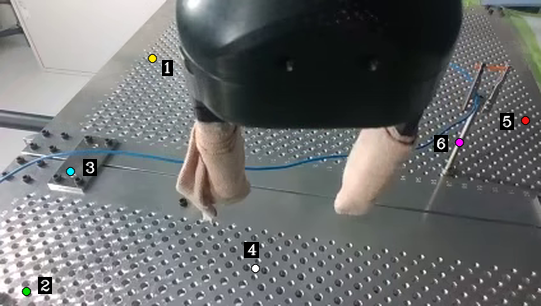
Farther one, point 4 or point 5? point 5
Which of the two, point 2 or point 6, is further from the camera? point 6
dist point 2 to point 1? about 48.5 cm
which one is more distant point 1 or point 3 point 1
